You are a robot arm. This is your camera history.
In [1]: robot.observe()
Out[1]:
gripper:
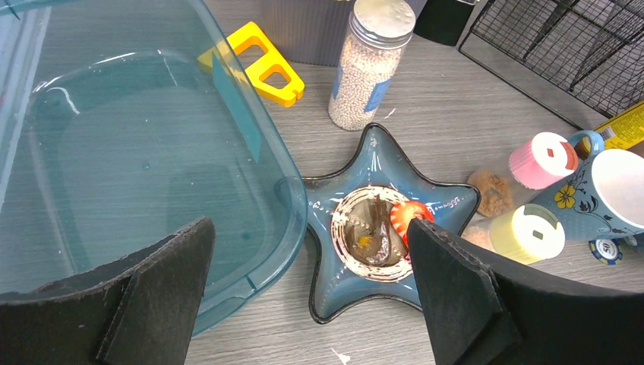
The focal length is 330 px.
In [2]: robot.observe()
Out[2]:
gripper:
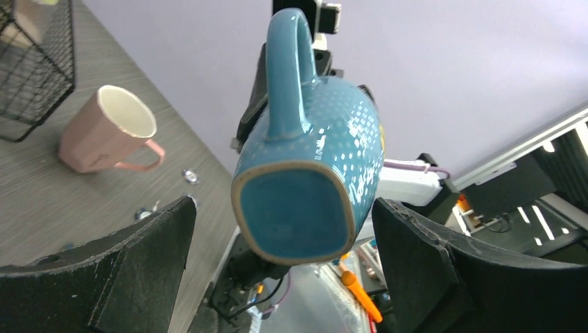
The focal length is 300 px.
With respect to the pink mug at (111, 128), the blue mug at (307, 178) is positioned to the right in the frame.
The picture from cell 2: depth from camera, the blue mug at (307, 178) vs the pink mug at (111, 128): closer
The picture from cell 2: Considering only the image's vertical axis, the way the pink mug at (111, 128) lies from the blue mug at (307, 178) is up.
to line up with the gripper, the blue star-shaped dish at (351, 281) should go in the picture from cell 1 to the left.
